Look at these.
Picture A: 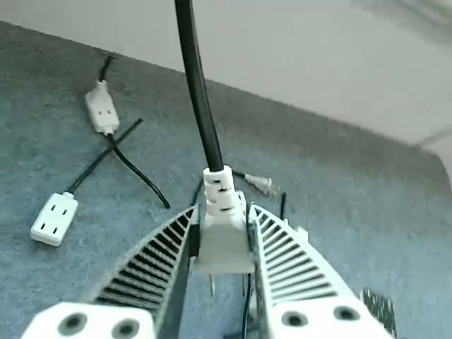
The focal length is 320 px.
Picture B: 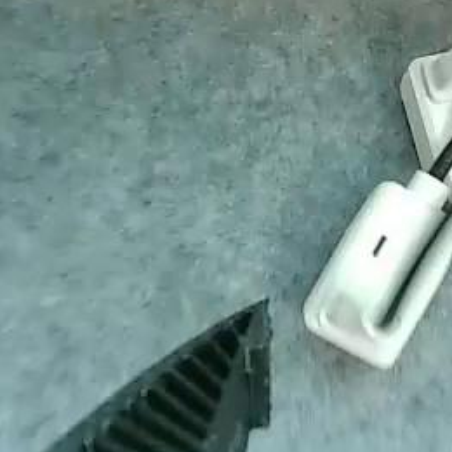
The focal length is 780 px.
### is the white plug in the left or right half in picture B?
right

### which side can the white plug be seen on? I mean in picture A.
left

